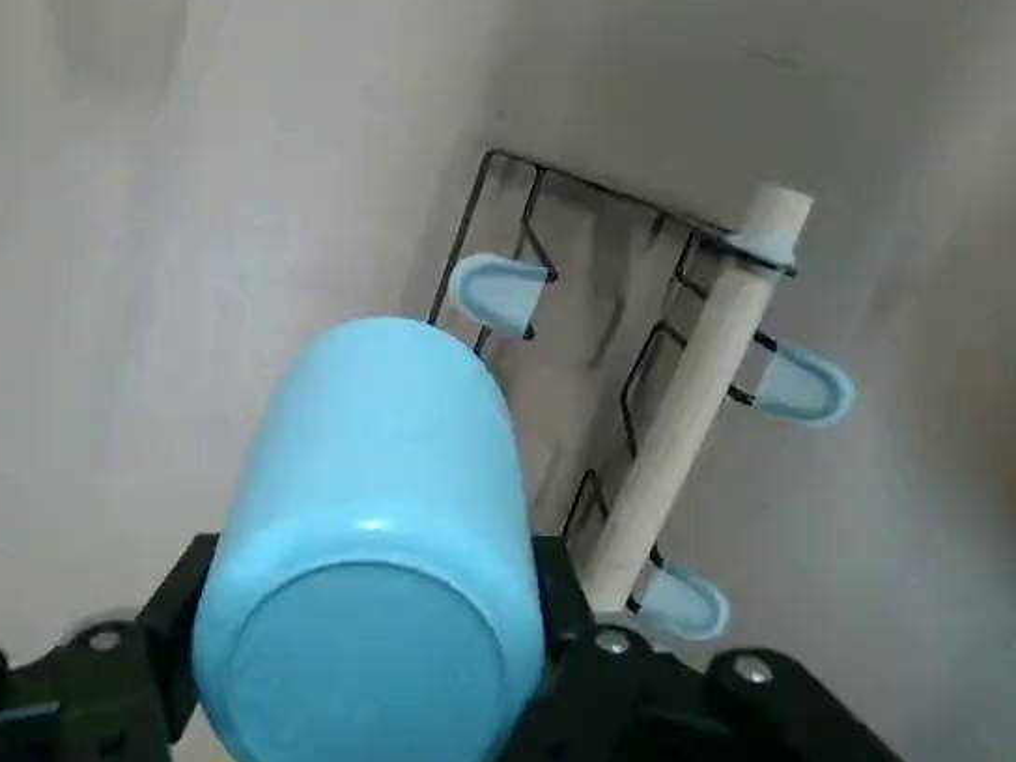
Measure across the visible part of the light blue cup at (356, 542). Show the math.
True size ~ 5.1 cm
Endpoints: (221, 542), (529, 542)
Apparent size = 529 - 221 = 308 px
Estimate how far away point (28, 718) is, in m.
0.096
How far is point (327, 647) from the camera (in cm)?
10.9
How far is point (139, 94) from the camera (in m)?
0.342
